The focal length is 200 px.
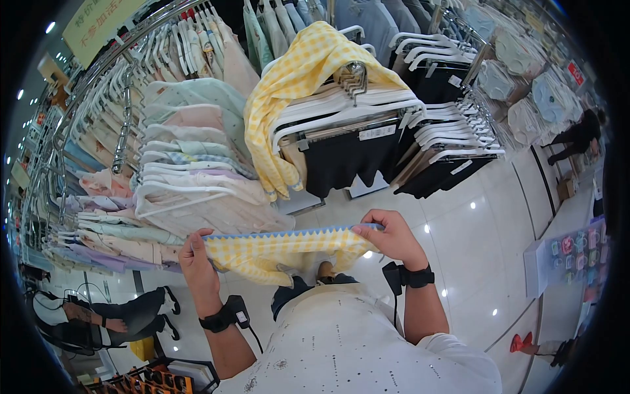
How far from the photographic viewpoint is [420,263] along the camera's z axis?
310 millimetres

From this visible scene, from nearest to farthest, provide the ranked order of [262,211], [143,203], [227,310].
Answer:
[227,310] < [143,203] < [262,211]

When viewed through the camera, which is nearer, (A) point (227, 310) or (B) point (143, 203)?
(A) point (227, 310)

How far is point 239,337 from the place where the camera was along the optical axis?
306 millimetres

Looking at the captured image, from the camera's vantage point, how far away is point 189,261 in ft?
0.935

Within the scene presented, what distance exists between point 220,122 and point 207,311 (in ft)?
1.732

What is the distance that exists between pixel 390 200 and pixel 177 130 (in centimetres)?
133.1

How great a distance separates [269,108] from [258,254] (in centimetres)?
28.4

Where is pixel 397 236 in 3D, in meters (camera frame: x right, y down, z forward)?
(0.150, 0.082, 0.323)

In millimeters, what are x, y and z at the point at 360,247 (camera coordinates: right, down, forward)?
(95, 112, 372)

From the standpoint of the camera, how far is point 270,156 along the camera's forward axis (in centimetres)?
42.7

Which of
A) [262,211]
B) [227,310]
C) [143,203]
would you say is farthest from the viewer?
[262,211]

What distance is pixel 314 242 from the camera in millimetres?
362

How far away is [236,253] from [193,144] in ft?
1.047

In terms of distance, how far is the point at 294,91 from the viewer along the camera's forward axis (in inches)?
14.26

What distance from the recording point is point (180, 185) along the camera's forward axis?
0.406 meters

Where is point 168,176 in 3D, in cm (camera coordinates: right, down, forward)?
(-33.2, -2.9, 38.5)

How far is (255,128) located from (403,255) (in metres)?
0.359

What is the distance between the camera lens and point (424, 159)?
58.3cm

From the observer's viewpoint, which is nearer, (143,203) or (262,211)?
(143,203)

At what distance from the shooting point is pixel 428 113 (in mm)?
484

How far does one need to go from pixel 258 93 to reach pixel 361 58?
0.672ft
